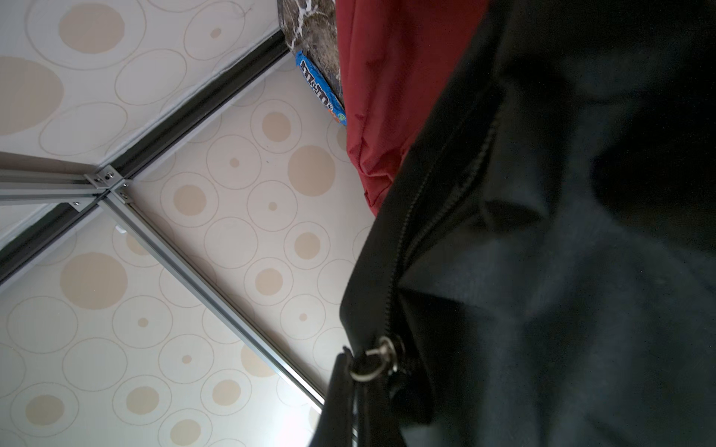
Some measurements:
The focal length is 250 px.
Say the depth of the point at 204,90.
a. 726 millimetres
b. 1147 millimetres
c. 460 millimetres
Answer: c
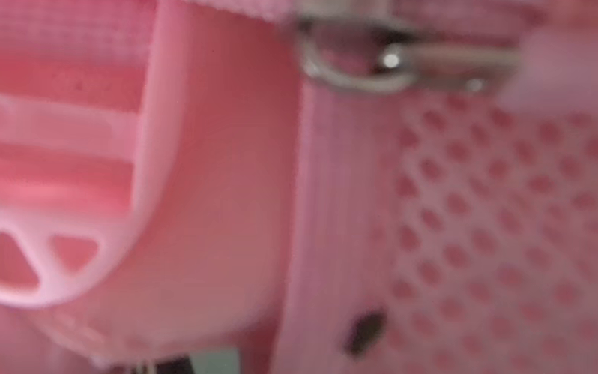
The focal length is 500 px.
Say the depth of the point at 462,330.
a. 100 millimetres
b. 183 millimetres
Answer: a
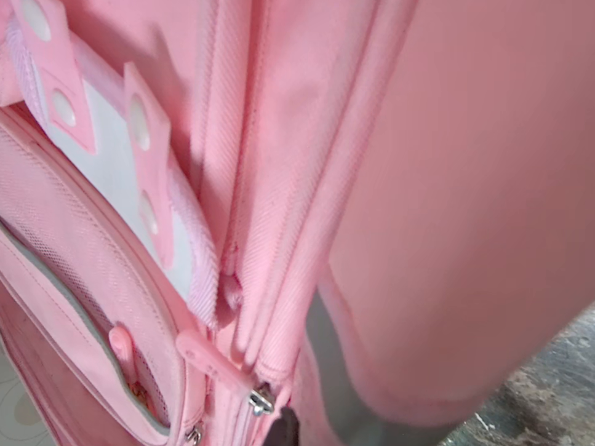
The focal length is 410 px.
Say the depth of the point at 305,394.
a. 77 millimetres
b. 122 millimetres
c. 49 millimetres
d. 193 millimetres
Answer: a
